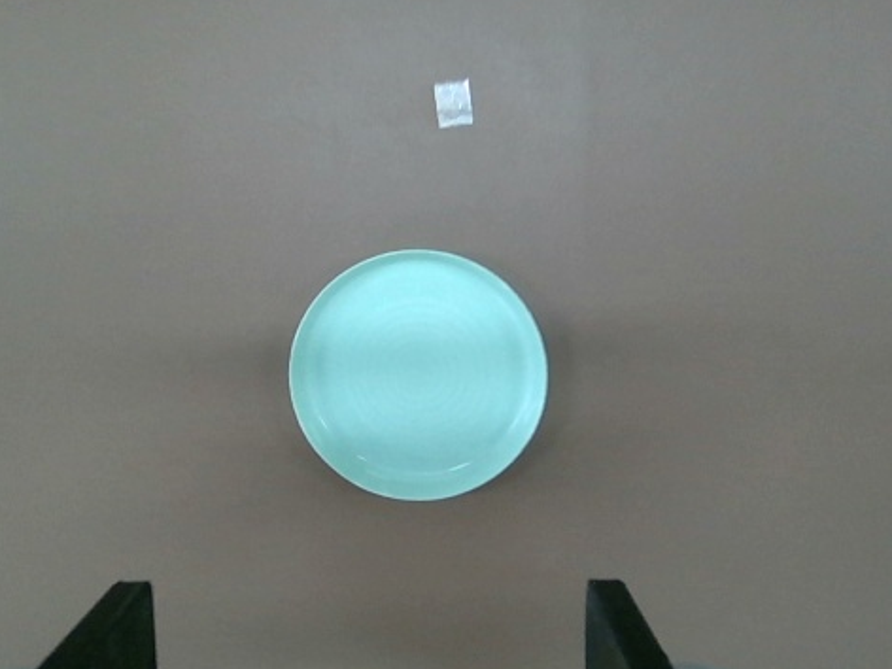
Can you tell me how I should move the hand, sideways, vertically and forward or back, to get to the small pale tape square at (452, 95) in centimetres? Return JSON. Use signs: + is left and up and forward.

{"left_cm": -3.4, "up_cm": 18.7, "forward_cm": 36.0}

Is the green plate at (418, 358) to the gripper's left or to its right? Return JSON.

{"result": "right"}

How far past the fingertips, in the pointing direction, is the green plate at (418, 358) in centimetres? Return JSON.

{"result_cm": 37.5}

